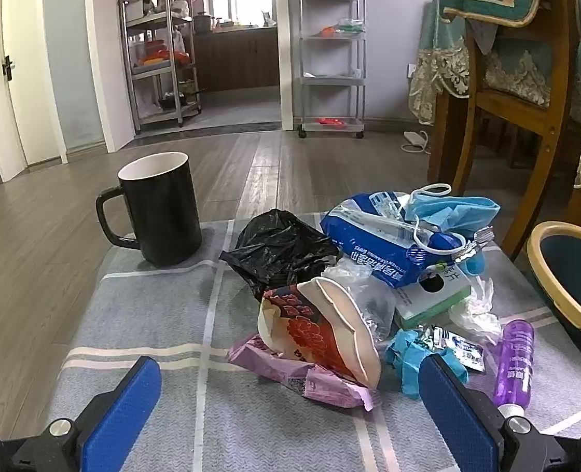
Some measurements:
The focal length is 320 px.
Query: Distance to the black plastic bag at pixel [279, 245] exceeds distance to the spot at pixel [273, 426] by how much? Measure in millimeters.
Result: 122 mm
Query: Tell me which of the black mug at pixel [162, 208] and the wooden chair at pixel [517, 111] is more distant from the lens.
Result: the wooden chair
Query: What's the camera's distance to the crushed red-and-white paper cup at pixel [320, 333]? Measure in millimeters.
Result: 206 mm
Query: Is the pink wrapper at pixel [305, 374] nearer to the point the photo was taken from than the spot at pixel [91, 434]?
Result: nope
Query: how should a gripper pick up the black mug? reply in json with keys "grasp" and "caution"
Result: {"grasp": "close on the handle or pinch the rim", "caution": "keep it upright in case there's something inside"}
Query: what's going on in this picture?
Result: a robot gripper is facing a cloth-covered surface with a black mug and a pile of crumpled wrappers, bags and other rubbish, with a room with shelves and a wooden chair behind it.
